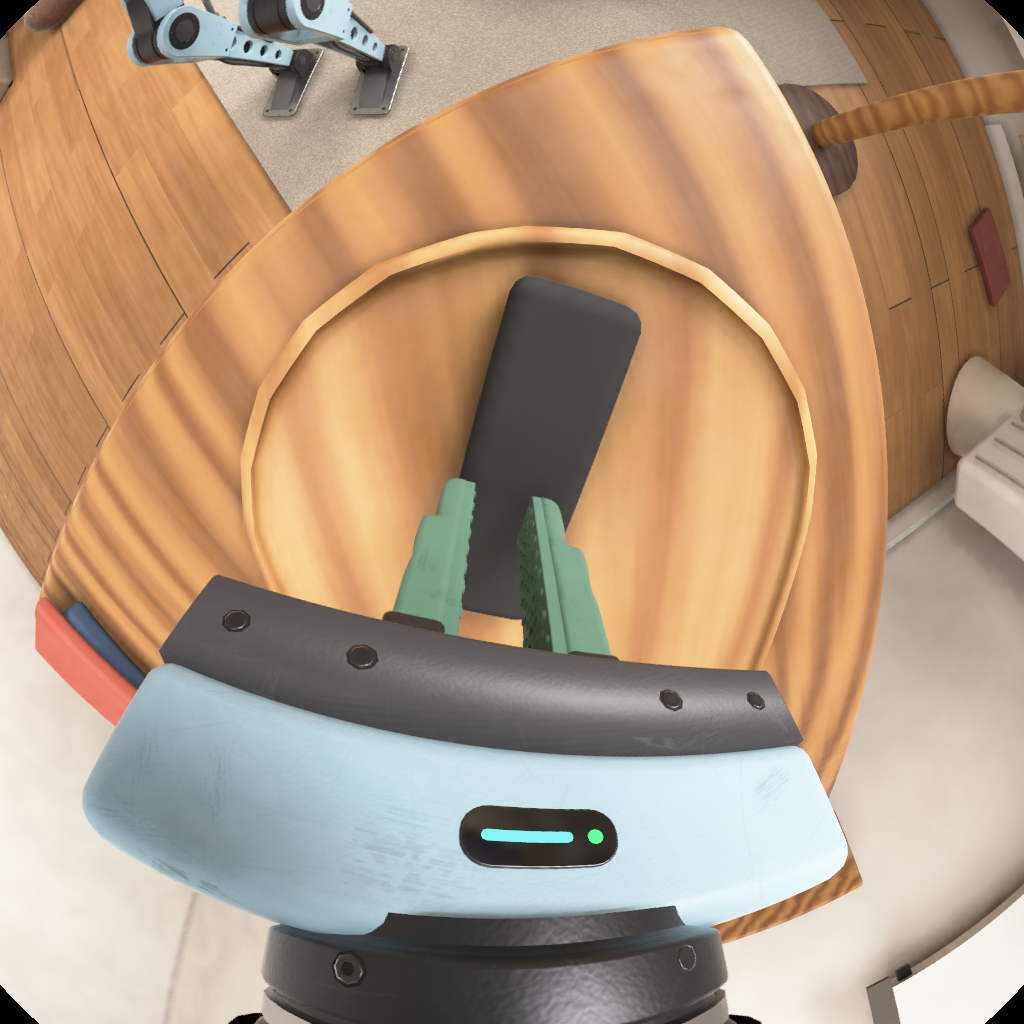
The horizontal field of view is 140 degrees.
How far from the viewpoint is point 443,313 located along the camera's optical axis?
146 millimetres

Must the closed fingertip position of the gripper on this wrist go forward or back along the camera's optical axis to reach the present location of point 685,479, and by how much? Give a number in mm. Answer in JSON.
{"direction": "forward", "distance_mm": 29}

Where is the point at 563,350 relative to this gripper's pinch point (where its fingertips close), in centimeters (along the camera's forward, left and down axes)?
(-1.6, -2.3, -5.6)

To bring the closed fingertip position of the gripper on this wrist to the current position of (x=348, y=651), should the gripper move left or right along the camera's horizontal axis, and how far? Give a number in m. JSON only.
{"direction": "left", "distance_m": 0.018}

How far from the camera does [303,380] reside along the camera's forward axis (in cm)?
15.6

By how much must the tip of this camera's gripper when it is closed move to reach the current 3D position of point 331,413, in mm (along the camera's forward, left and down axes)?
(11, 71, -42)

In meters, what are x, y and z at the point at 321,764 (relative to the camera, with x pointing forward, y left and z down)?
(0.039, 0.022, 0.029)

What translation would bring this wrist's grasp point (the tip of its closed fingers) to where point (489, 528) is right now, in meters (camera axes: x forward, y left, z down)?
(0.018, 0.004, 0.007)

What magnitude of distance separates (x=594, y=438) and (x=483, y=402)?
1.70 inches

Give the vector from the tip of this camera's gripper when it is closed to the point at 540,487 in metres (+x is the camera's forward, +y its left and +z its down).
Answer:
(0.010, -0.016, -0.010)

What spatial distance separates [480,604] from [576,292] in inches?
5.43

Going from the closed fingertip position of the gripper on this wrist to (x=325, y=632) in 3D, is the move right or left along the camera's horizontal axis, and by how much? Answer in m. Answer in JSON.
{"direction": "left", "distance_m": 0.023}

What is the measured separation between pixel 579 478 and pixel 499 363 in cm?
5.4

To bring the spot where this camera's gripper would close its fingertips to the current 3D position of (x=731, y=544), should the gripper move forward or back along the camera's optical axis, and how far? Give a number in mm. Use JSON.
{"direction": "forward", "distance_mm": 47}

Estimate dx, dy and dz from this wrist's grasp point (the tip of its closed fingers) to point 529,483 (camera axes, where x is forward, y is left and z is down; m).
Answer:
(0.009, -0.012, -0.011)

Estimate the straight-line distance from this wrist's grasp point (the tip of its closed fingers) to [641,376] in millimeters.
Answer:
80

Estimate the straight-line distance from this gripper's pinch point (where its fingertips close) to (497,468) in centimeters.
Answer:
1.7

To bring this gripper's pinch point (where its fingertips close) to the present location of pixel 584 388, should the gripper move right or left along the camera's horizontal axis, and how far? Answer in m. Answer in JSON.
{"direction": "right", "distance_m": 0.031}

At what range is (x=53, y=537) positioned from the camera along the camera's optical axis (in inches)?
42.29

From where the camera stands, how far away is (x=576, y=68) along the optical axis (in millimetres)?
100
